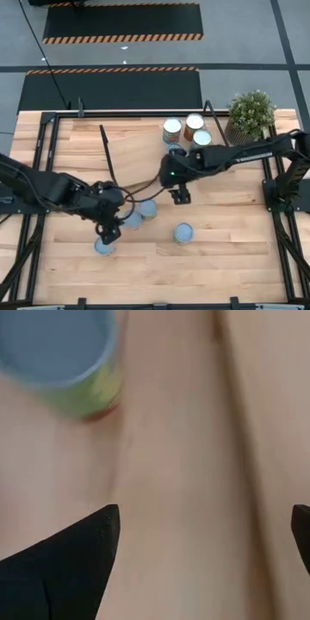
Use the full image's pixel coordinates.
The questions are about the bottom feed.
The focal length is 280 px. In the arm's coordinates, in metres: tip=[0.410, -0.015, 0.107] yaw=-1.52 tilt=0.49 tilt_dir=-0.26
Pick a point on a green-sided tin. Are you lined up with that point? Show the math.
Green-sided tin: pixel (52, 357)
Going straight down, the gripper lands at: (174, 505)
Gap right in the picture ≈ -0.071 m
Gap up in the picture ≈ 0.075 m
Picture right, in the arm's axes = (cos(yaw), sin(yaw)) = (cos(-1.52), sin(-1.52)) = (0.051, -0.999)
Picture up, in the arm's axes = (-sin(yaw), cos(yaw)) = (0.999, 0.051)
Move = gap right × picture right + gap up × picture up = -0.071 × (0.051, -0.999) + 0.075 × (0.999, 0.051) = (0.071, 0.075) m
Goal = tip + move = (0.410, -0.015) + (0.071, 0.075) = (0.481, 0.060) m
Distance to move = √(0.071² + 0.075²) = 0.103 m
Lined up (within 0.02 m)? 0.103 ≥ 0.02, so no
